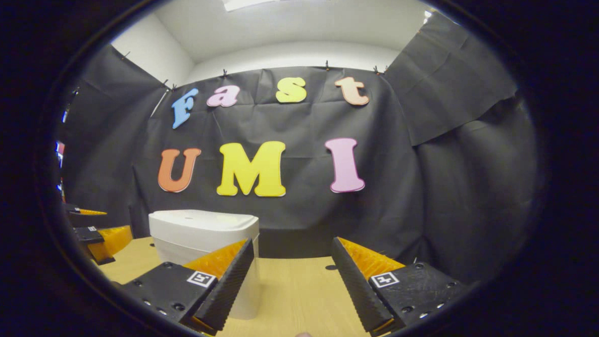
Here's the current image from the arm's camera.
The distance between the lens and the spot at (363,126) is 30 inches.
The distance between the lens and the spot at (323,210) is 27 inches.
The distance between the lens and the spot at (269,80) is 37 inches.
The distance between the lens and the spot at (299,54) is 57 inches.
The distance between the lens and the spot at (328,284) is 16 inches.
The distance between the lens and the spot at (361,149) is 29 inches.
The spot at (270,280) sits 17 inches from the camera.
